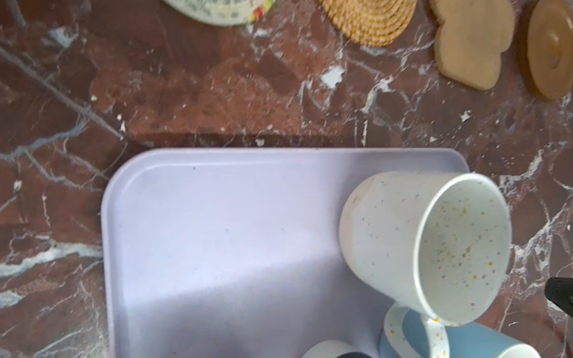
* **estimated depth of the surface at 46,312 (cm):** 20.7
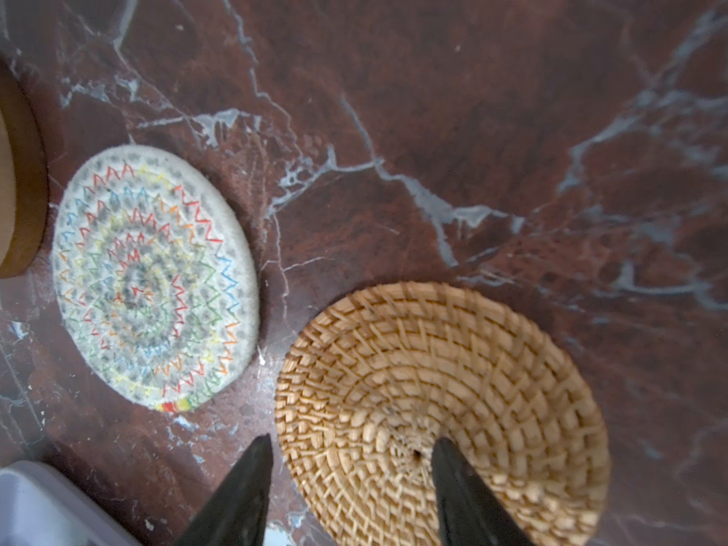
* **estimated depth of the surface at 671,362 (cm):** 8.7
